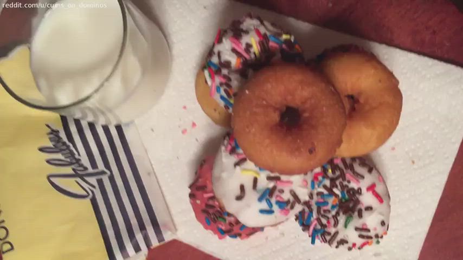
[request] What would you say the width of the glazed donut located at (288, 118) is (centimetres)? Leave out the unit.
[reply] 7.5
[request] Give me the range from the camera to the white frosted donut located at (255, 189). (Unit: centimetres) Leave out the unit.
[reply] 54.9
